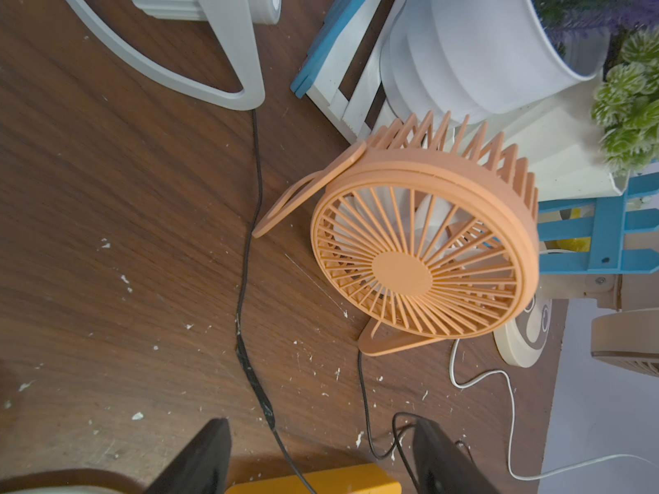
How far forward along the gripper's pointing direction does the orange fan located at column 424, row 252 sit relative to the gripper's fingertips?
Around 79 mm.

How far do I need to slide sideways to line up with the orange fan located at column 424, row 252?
Right: 60 mm.

